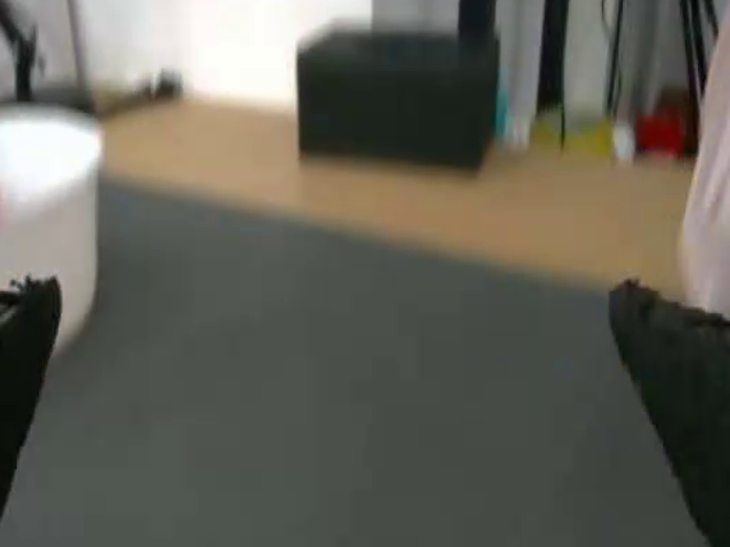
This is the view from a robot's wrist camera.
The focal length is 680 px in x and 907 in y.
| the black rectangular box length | 21.0 centimetres |
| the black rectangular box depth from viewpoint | 72.1 centimetres |
